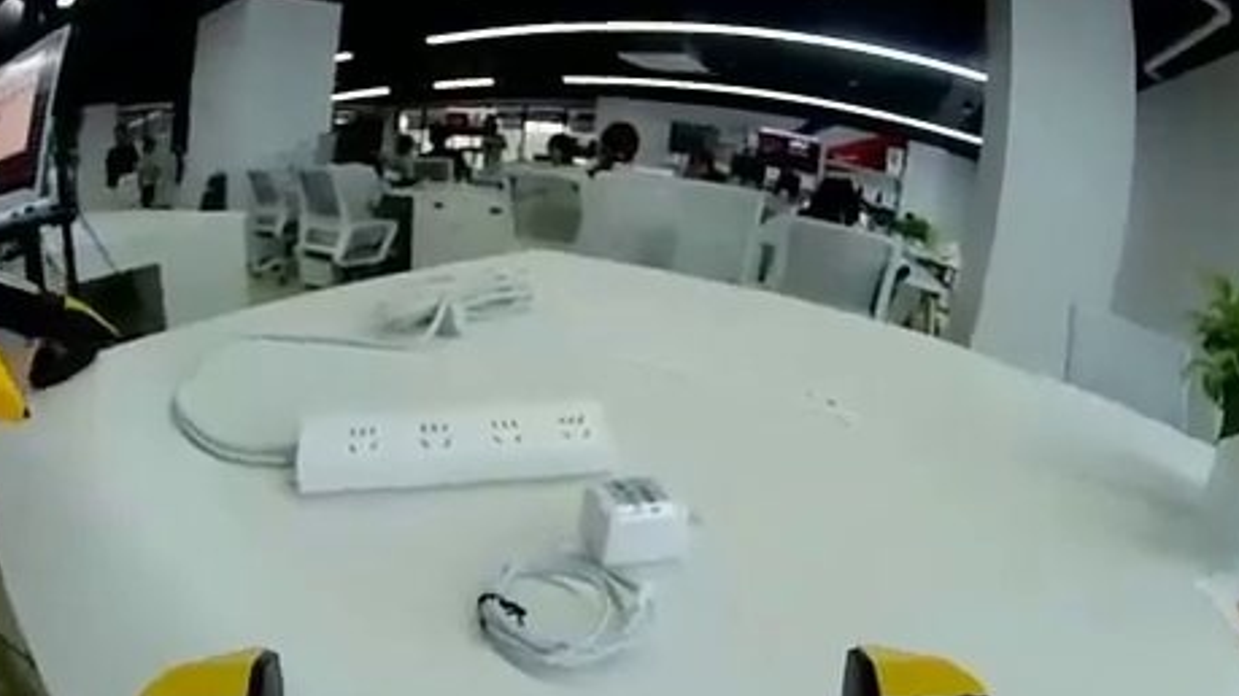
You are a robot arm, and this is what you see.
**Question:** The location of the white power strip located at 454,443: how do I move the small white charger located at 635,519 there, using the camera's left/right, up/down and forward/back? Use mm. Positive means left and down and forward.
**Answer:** [102, -34, 69]

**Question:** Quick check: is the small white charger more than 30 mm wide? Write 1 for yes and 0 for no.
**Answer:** 1

